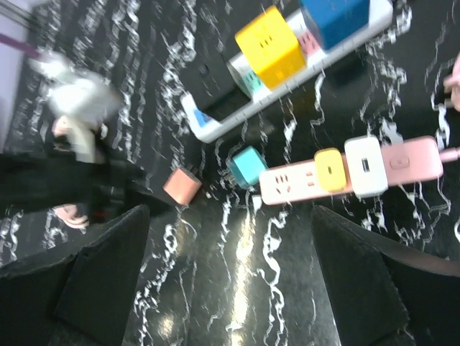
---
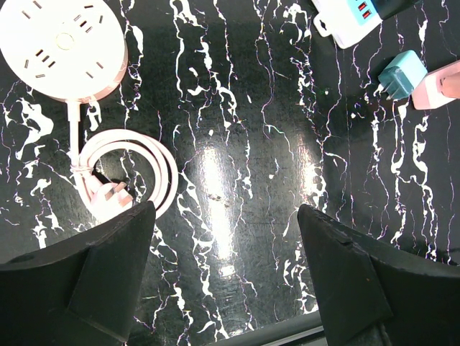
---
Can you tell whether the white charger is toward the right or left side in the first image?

right

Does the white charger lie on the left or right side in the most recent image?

left

